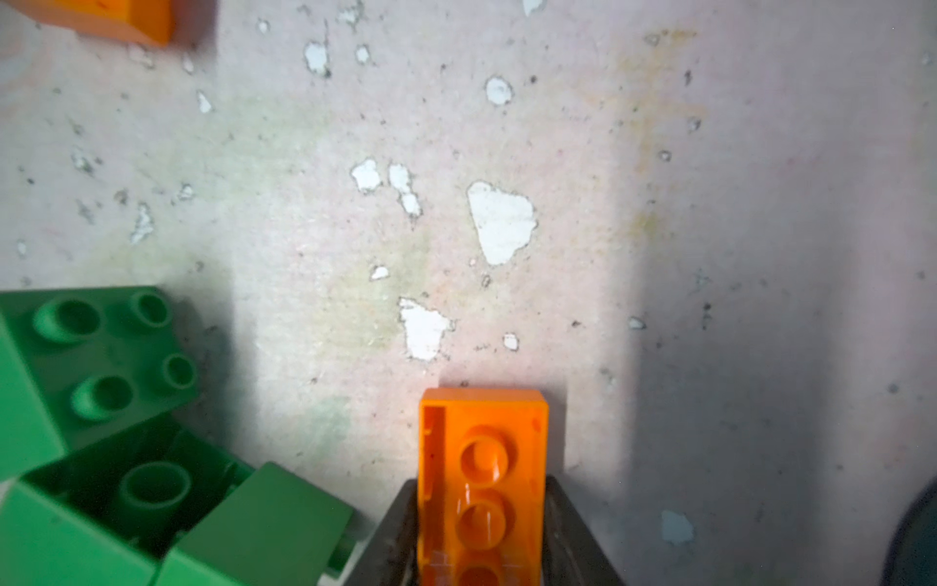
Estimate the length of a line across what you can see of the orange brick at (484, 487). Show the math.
Real size ≈ 3.1 cm
Edge pixels: (418, 486), (545, 489)
Size in pixels = √((545 − 418)² + (489 − 486)²) = 127 px
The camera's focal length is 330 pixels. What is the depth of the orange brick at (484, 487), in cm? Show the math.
Distance = focal length × real size ÷ size in pixels = 330 × 3.1 ÷ 127 = 8.1 cm
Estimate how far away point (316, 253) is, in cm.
9.0
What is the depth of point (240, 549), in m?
0.07
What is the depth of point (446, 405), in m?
0.08
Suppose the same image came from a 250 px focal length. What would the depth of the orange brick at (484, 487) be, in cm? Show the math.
Distance = focal length × real size ÷ size in pixels = 250 × 3.1 ÷ 127 = 6.1 cm
